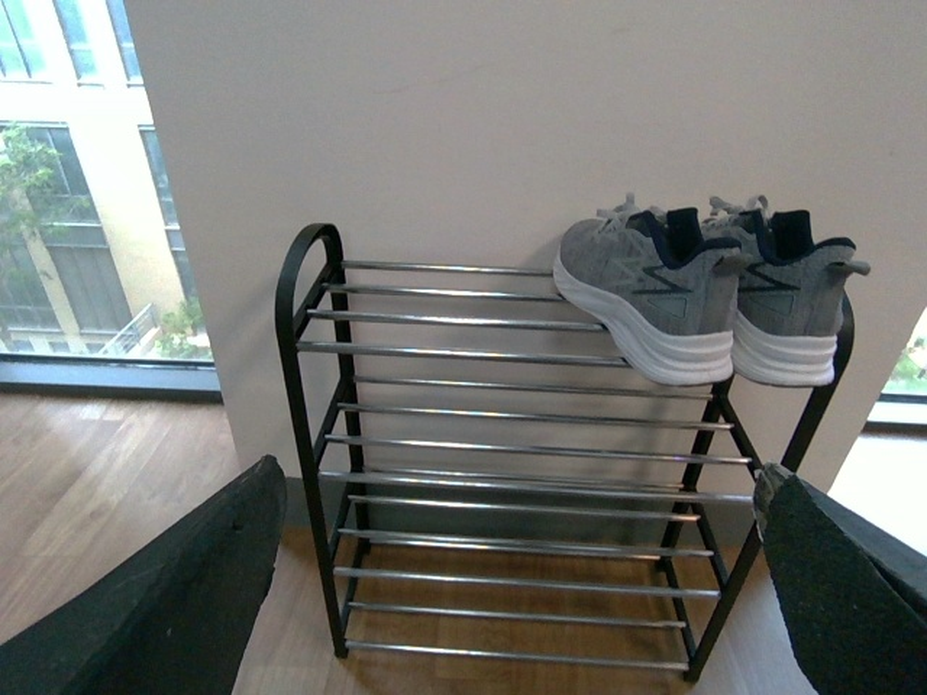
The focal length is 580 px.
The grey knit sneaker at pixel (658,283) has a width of 5.8 in.
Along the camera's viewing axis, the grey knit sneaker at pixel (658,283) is 15.9 in out.
